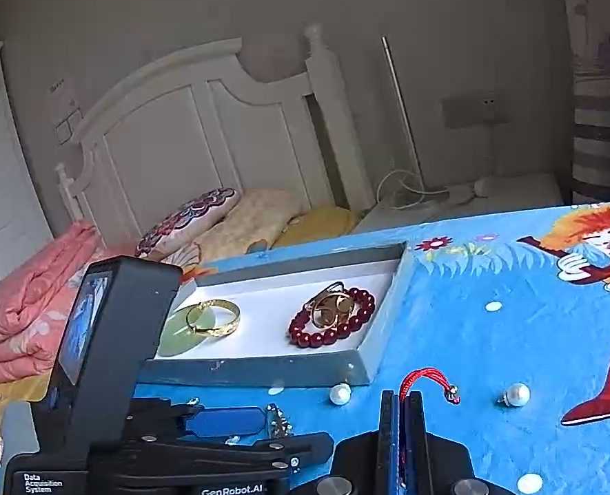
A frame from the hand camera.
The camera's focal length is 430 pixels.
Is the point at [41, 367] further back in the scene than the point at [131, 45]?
nope
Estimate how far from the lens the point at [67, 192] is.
191.3 centimeters
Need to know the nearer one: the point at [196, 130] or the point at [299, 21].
the point at [299, 21]
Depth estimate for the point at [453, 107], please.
107.5 centimeters
